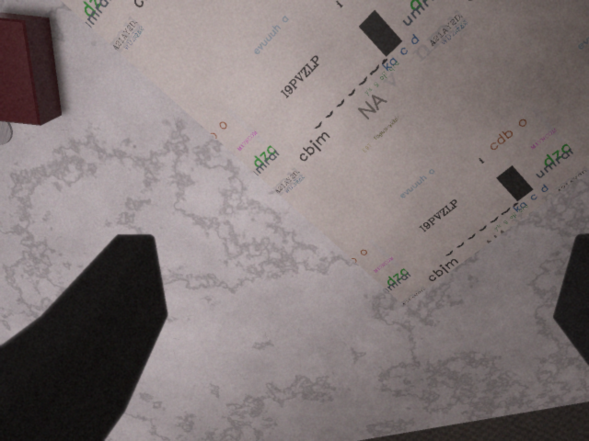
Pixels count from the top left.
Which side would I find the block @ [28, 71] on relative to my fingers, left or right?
Left.

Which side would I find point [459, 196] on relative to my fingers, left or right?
Right.

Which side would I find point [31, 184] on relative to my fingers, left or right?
Left.

